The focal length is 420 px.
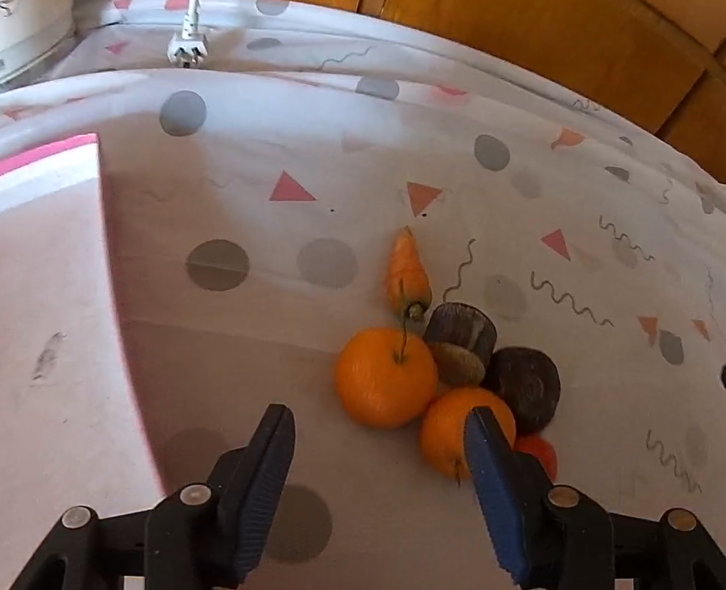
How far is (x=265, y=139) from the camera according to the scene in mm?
247

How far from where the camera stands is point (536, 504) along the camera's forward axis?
6.8 centimetres

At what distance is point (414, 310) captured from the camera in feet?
0.635

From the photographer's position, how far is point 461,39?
359mm

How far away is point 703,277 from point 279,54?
43.1cm

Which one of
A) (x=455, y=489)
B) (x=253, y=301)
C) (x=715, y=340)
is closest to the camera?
(x=455, y=489)

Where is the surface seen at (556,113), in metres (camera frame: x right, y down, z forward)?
(0.186, -0.178, 0.348)

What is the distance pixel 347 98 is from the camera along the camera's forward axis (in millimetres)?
264

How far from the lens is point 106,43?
0.284 m

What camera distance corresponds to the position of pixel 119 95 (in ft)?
0.701

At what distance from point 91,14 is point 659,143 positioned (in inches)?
26.26

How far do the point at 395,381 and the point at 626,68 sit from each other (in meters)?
0.444

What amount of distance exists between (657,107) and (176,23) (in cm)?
53.9

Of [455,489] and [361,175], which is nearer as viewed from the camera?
[455,489]

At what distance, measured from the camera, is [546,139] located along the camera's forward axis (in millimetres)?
302

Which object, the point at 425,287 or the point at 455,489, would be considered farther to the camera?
the point at 425,287

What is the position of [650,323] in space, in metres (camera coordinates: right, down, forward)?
(0.214, 0.020, 0.257)

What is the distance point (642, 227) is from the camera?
309 mm

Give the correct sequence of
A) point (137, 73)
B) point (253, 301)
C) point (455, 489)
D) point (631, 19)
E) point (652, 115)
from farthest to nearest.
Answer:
point (652, 115)
point (631, 19)
point (137, 73)
point (253, 301)
point (455, 489)

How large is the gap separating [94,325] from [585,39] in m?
0.482

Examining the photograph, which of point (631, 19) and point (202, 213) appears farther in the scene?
point (631, 19)

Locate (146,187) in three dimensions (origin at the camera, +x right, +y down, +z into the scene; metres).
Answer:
(-0.121, -0.060, 0.206)

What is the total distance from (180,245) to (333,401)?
0.106 meters
